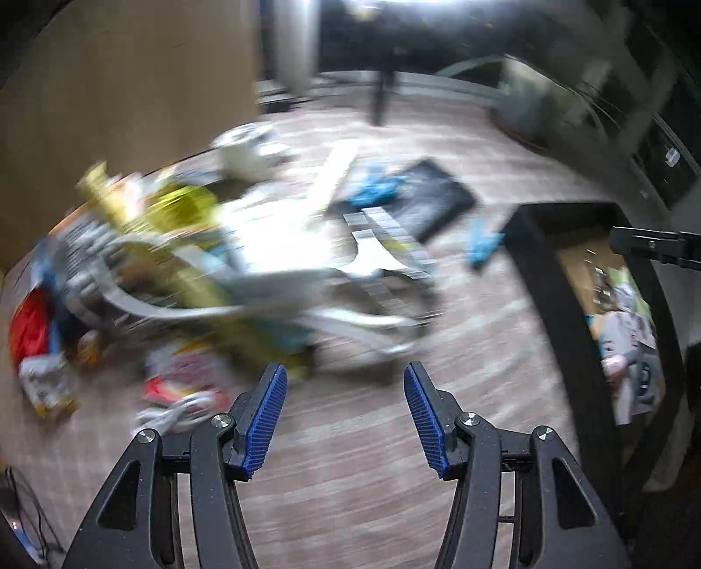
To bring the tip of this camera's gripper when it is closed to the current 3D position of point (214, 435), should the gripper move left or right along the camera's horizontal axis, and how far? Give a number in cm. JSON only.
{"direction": "left", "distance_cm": 3.9}

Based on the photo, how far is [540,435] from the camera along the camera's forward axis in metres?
0.06

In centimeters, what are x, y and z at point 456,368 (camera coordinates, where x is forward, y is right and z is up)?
(19.4, 8.7, -5.7)

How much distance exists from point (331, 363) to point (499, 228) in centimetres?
23.1

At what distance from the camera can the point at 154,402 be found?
0.16 metres

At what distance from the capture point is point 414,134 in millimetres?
320

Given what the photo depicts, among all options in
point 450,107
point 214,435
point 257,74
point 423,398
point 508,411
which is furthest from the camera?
point 450,107

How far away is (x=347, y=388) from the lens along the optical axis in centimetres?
18.2

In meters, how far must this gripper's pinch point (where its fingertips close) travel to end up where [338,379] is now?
0.06

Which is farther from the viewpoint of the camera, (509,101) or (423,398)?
(509,101)

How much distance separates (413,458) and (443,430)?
121mm

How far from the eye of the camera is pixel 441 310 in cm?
21.3

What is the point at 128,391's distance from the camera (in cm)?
15.9

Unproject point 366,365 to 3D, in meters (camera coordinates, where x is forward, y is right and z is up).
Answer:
(0.190, 0.015, -0.050)

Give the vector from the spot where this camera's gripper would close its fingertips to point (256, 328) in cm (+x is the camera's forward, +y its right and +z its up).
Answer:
(2.9, -5.6, 1.5)

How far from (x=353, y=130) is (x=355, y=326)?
28.0 cm

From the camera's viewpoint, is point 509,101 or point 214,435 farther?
point 509,101

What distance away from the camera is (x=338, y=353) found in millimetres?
192

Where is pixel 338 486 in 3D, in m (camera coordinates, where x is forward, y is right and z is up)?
(0.153, -0.005, -0.131)

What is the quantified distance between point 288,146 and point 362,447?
32.4 cm

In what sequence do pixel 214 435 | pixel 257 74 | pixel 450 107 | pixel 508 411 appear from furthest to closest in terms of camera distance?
pixel 450 107 > pixel 257 74 > pixel 508 411 > pixel 214 435

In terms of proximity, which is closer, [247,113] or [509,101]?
[247,113]

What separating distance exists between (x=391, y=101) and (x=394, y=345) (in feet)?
1.35

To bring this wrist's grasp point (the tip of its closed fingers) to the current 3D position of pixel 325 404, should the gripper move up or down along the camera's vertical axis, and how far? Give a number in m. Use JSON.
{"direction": "down", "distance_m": 0.040}

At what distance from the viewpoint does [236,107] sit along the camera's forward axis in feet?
0.78

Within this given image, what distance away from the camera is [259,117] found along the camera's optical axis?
0.852ft

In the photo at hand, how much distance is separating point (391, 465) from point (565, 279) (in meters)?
0.20
